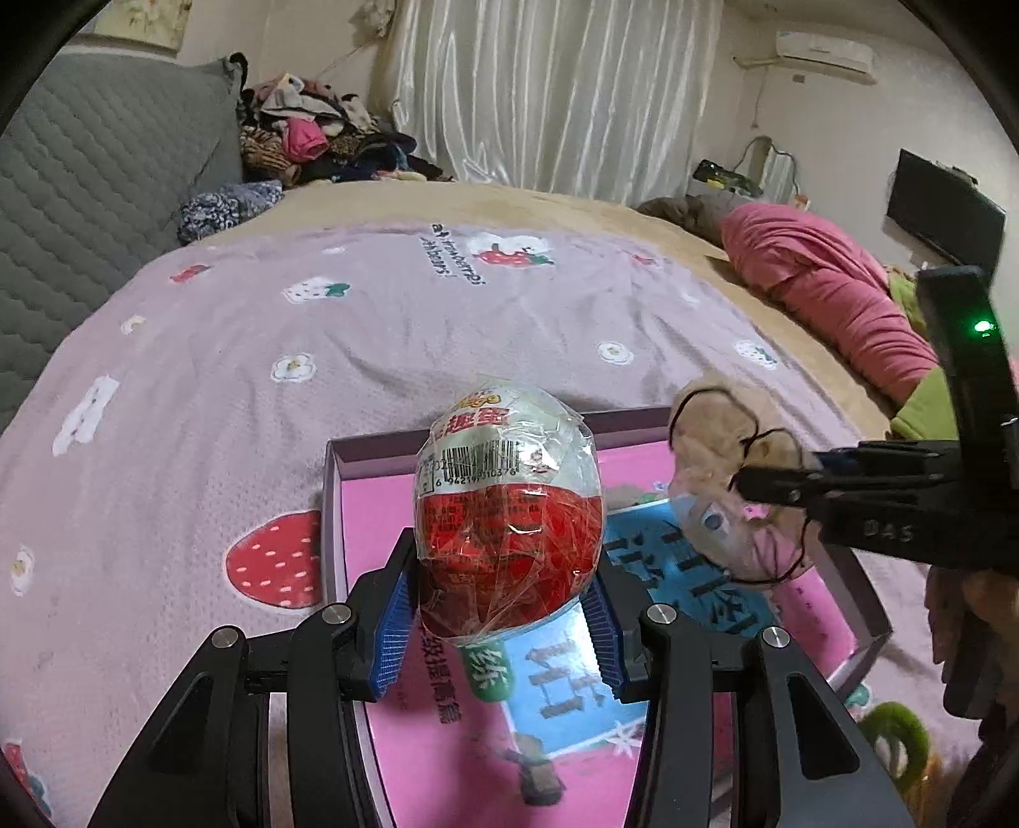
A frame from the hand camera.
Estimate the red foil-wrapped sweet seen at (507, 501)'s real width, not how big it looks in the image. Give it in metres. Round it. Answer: 0.05 m
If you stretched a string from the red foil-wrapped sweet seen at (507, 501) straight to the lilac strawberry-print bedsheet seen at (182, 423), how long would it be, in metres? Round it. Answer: 0.26 m
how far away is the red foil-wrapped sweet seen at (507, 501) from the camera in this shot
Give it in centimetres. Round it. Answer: 9 cm
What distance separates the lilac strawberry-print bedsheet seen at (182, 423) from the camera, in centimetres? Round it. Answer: 21 cm
